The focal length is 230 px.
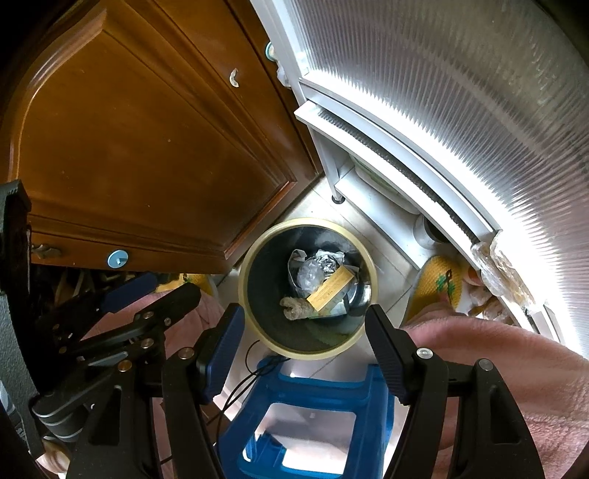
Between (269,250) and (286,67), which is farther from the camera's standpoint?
(269,250)

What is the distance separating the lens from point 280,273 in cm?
54.9

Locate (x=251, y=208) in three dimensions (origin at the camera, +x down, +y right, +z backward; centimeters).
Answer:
(-10.1, -11.9, -52.5)

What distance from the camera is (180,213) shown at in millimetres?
348

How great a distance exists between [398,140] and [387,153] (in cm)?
3.5

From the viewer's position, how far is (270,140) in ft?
1.21

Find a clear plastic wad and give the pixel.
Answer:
(308, 275)

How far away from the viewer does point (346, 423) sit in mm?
534

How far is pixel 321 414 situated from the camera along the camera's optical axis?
1.819 feet

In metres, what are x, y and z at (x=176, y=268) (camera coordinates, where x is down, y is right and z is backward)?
(0.038, -0.280, -0.451)

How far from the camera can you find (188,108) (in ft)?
0.68

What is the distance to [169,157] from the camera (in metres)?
0.25

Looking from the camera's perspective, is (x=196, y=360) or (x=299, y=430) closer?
(x=196, y=360)

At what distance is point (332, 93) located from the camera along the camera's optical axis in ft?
0.59

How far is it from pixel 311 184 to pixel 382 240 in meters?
0.26

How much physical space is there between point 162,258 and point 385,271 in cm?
54.4

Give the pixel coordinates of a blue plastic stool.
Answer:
(313, 412)

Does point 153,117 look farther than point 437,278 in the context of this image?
No

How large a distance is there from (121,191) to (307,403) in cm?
48.8
